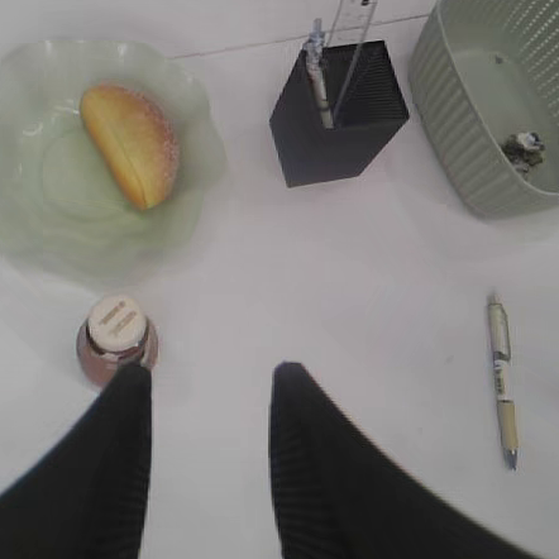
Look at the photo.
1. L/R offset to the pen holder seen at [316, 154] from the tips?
8.9 cm right
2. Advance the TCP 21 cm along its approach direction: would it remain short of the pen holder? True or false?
true
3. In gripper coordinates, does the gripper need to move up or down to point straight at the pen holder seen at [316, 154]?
down
